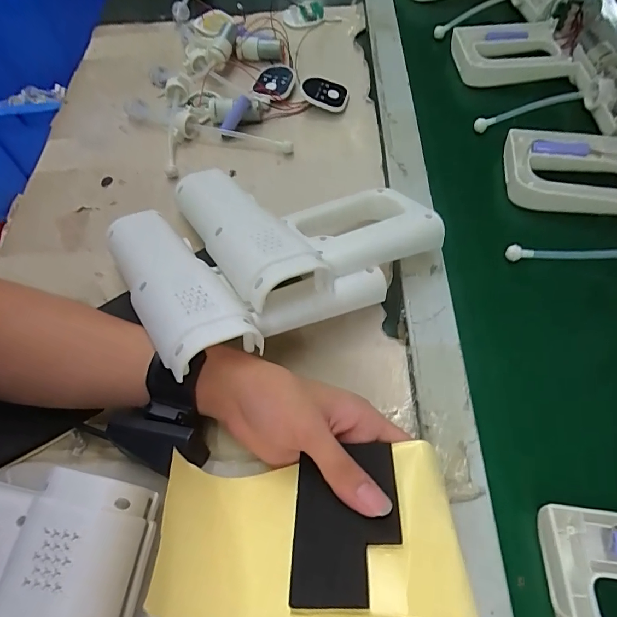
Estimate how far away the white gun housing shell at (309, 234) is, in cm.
40.0
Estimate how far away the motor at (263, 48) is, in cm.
56.1
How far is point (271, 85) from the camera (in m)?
0.523
